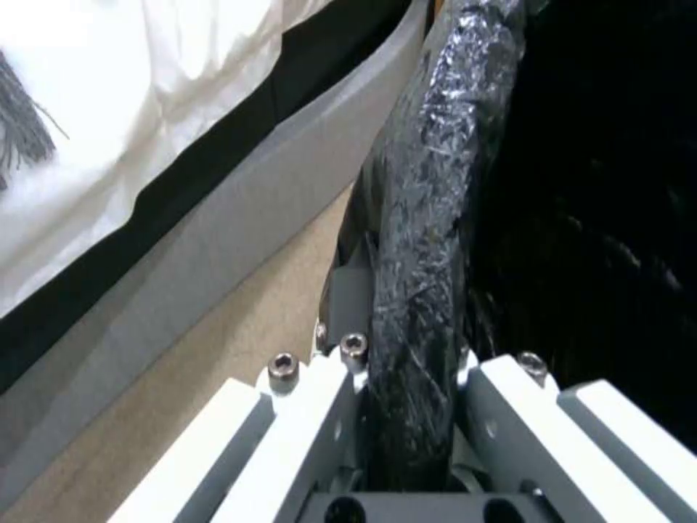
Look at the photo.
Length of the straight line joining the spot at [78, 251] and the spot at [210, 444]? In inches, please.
15.7 inches
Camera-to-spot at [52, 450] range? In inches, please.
19.9 inches
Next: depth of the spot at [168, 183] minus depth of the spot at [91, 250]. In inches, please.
3.3 inches
